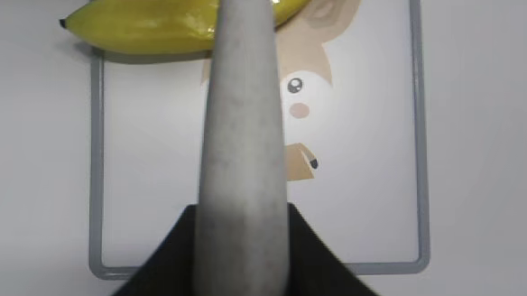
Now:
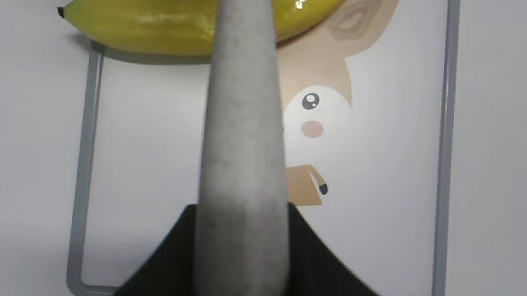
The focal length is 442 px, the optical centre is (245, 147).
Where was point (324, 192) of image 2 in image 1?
[315, 166]
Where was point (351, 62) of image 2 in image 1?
[328, 47]
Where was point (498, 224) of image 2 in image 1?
[472, 180]
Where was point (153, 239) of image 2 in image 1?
[164, 223]
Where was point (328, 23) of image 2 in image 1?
[303, 14]
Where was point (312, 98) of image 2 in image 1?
[297, 83]
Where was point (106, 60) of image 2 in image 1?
[106, 63]
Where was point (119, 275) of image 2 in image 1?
[136, 258]
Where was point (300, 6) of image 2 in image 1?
[276, 1]
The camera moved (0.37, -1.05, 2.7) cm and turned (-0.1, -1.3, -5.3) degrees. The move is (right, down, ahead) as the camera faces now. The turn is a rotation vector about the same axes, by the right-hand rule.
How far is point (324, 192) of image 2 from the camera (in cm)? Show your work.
In image 1: (315, 166)
Lens distortion: small
Corrected for the turn = (315, 166) rotated by (0.1, 1.3, 5.3) degrees = (323, 172)
Disparity in y = 172 - 192 = -20 px
Pixels from centre = 172 - 147 = 25 px
Depth = (focal length * move down - pixels from centre * move ahead) / disparity = (442 * (-1.05) - 25 * 2.7) / (-20) = (-464.1 - 67.5) / (-20) = -531.6 / (-20) = 26.6 cm
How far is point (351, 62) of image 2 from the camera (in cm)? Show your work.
In image 1: (328, 47)
Lens distortion: small
Corrected for the turn = (328, 47) rotated by (0.1, 1.3, 5.3) degrees = (347, 54)
Disparity in y = 54 - 62 = -8 px, too small to triangulate
Depth ≈ 27.1 cm
